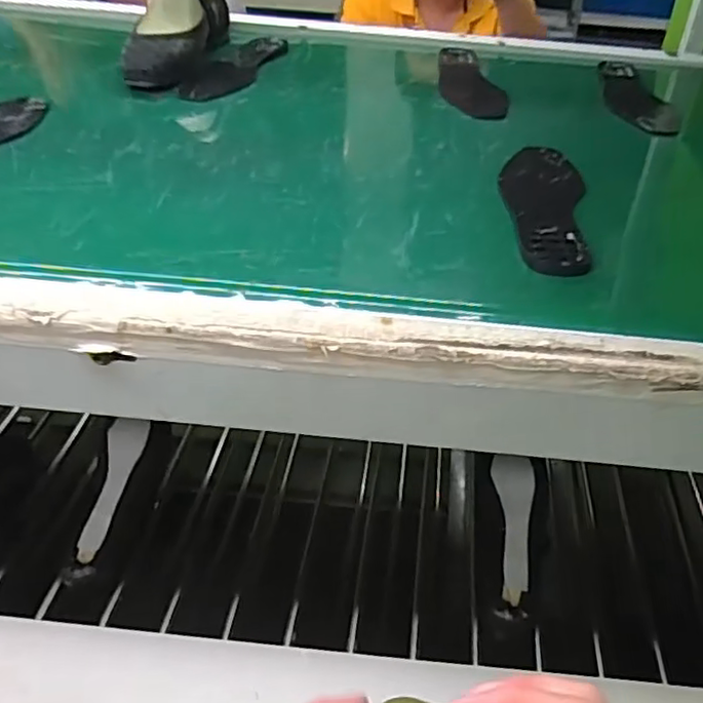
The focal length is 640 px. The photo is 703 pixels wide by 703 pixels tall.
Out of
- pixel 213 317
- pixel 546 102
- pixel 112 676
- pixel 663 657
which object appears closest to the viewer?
pixel 213 317

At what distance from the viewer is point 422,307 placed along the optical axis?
442mm

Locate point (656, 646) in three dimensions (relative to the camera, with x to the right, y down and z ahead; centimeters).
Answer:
(32.1, 30.9, 60.8)

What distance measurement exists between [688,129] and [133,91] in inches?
32.90

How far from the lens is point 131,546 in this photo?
2.271 feet

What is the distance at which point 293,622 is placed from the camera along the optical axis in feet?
2.110

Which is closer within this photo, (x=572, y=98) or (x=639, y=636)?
(x=639, y=636)

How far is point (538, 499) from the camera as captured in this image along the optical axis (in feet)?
2.244

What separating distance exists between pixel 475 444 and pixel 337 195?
0.855ft

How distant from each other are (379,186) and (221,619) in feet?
1.504

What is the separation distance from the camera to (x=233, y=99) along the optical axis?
77.2 centimetres

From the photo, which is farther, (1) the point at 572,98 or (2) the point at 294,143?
(1) the point at 572,98

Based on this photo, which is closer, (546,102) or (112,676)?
(112,676)

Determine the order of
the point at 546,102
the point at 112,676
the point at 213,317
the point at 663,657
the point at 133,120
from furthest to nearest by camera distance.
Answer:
the point at 546,102
the point at 133,120
the point at 663,657
the point at 112,676
the point at 213,317

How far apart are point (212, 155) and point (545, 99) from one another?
41.6 centimetres

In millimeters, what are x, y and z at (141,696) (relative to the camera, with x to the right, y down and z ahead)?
(-180, 297, 530)

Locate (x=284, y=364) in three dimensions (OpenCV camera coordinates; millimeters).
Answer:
(-41, 10, 410)

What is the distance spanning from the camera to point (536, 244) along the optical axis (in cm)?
50.4

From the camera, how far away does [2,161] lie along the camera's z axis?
0.620 metres

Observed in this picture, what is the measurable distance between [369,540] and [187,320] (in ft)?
1.350

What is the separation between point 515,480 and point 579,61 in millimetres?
602

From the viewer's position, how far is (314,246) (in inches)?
19.78

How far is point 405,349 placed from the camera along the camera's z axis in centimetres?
39.2
